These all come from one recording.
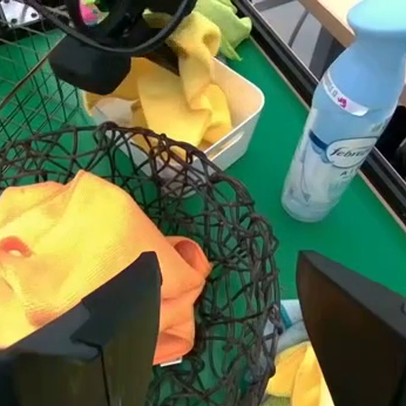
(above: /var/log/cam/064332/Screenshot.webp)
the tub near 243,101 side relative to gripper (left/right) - Right.
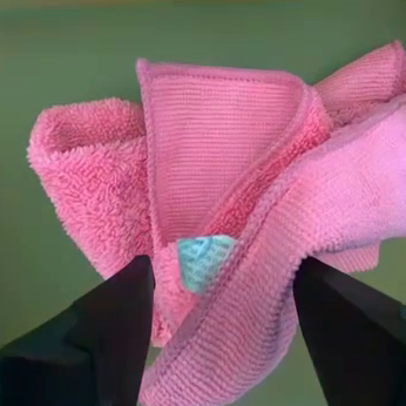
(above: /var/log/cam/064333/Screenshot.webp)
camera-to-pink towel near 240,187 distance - 163 millimeters.
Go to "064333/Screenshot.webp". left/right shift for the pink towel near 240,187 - Right: 11 millimeters.
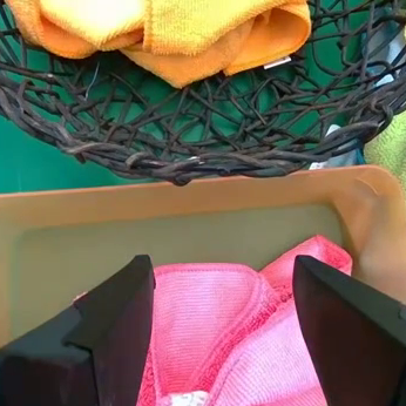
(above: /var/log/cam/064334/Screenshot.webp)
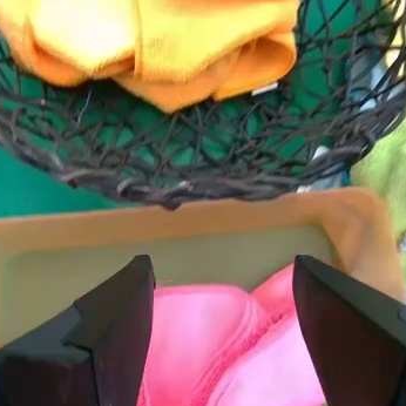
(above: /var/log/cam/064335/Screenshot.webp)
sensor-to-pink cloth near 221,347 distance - 254 millimeters.
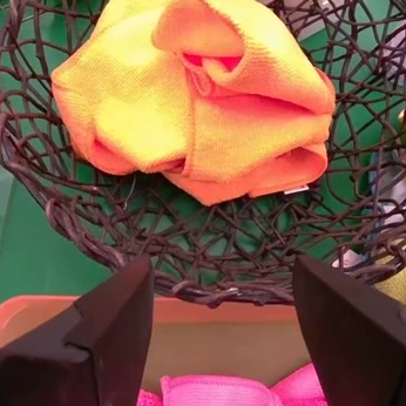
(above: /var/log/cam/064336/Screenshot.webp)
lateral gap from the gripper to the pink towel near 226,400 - Right: 14 millimeters.
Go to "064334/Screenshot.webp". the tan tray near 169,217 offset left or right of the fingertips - Left: 26 millimeters.
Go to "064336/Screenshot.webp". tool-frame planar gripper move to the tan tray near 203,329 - Left: 1 millimeter, then down: 129 millimeters.
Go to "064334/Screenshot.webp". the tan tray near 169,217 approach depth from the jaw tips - 161 millimeters.
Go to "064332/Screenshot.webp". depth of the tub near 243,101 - 428 millimeters.
